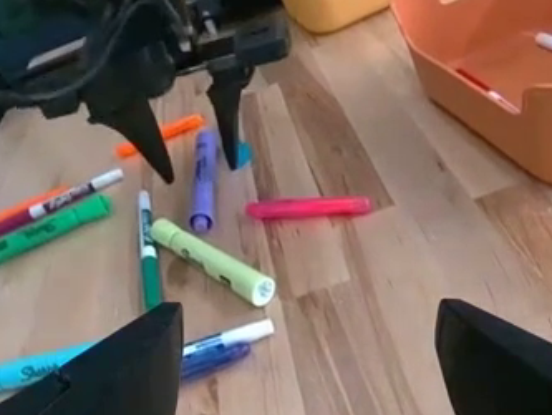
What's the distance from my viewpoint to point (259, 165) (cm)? 44.2 cm
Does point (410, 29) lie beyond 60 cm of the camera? nope
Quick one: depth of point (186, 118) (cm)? 52.9 cm
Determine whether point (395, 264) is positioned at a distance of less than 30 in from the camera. yep
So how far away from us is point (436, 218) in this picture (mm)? 335 mm
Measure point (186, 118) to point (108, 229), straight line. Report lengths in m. 0.147 m
